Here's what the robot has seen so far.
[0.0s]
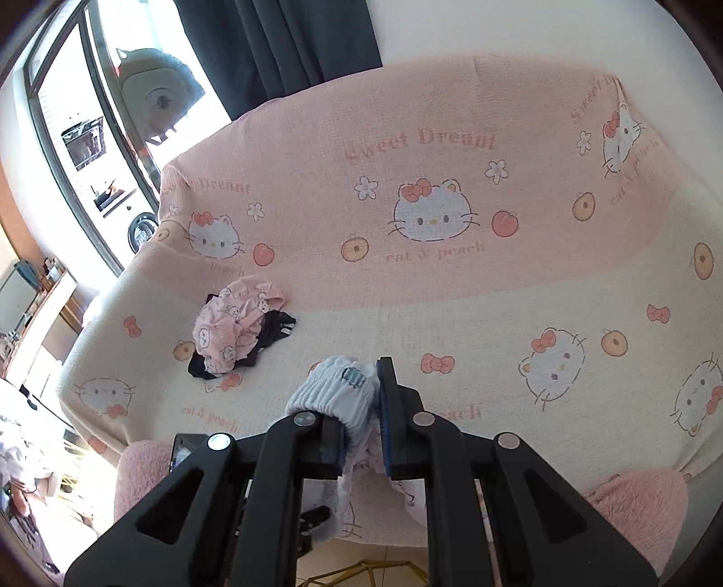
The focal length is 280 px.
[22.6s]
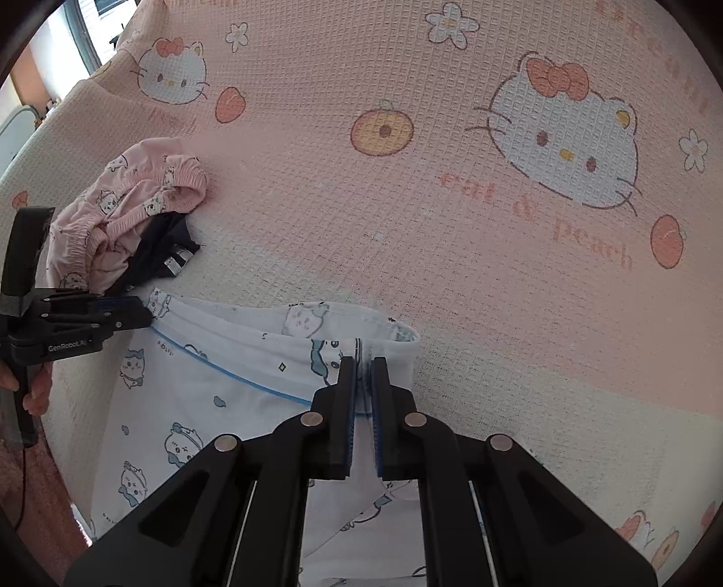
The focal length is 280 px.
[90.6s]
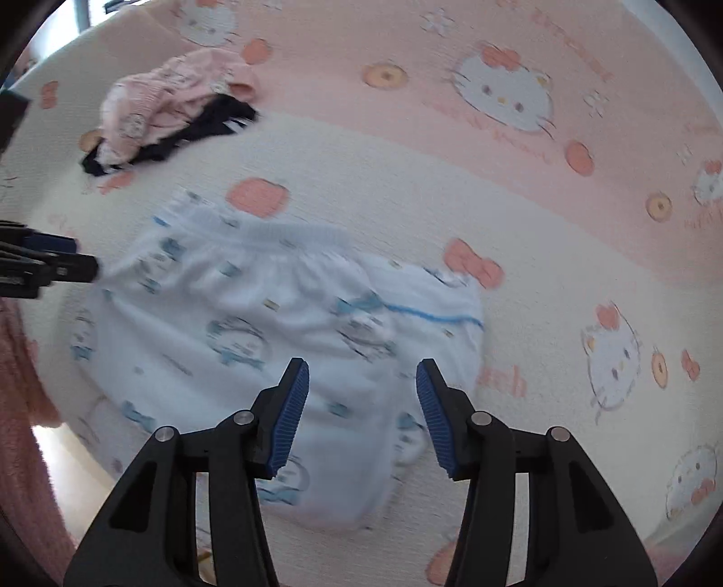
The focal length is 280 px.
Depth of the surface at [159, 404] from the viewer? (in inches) The surface at [159, 404] sits about 5.3 in away.
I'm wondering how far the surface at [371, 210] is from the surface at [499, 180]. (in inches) About 7.5 in, straight-line.
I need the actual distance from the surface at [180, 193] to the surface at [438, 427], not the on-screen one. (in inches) It comes to 11.1 in.
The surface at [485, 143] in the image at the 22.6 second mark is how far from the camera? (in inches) 9.4 in or so.
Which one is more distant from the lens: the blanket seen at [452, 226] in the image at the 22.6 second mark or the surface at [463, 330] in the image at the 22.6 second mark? The more distant is the blanket seen at [452, 226] in the image at the 22.6 second mark.
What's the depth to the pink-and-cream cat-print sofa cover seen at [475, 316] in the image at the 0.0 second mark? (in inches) Roughly 17.6 in from the viewpoint.
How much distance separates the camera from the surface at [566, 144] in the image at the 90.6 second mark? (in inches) Roughly 13.3 in from the viewpoint.
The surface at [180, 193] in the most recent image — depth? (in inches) Maybe 8.5 in.
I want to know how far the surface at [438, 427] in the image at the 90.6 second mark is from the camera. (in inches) 3.2 in, roughly.
